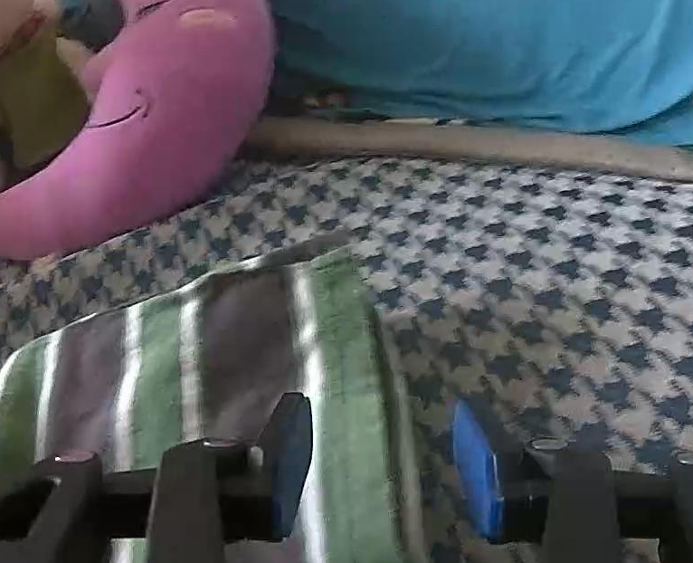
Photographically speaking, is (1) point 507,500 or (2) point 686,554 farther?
(1) point 507,500

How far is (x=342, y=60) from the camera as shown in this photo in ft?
1.670

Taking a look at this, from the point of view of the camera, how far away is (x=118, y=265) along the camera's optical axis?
1.303 feet

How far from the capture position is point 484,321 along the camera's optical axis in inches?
11.76

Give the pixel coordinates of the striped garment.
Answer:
[202,386]

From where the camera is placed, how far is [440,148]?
43.3cm

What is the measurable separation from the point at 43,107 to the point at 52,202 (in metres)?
0.142

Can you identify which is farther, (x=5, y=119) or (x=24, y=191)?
(x=5, y=119)

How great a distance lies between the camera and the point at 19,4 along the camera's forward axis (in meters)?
0.471

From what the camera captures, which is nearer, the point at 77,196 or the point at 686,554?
the point at 686,554

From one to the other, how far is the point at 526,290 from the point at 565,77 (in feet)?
0.579

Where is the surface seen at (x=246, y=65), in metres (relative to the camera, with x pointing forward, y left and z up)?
(0.433, 0.068, 0.143)

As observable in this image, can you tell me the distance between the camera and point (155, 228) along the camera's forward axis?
1.354 ft

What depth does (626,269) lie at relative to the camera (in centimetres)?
29.7

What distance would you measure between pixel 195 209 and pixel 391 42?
0.623 feet

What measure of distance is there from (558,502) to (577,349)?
7.94 inches

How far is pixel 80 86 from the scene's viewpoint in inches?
19.85

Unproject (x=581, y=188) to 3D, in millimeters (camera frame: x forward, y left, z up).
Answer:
(366, -133, 52)
